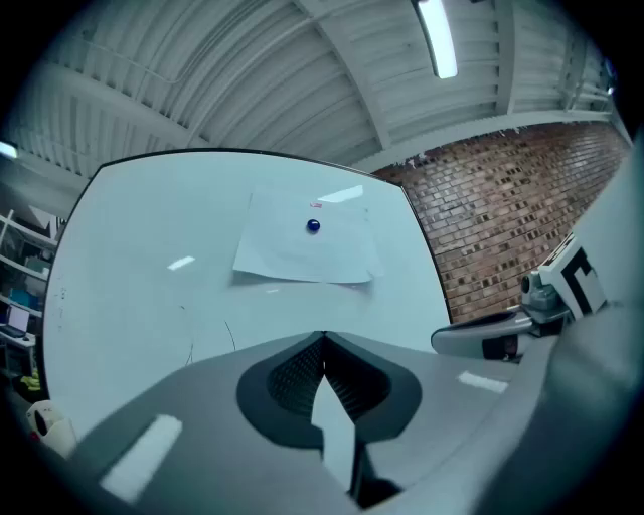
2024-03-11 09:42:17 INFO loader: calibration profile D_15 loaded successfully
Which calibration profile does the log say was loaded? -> D_15
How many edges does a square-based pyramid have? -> Eight edges
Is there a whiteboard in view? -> Yes, there is.
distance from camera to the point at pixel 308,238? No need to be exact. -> 310 millimetres
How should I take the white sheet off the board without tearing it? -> Remove the magnet first, then lift it gently.
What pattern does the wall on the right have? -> It has rows of reddish-brown bricks with some darker ones scattered among them.
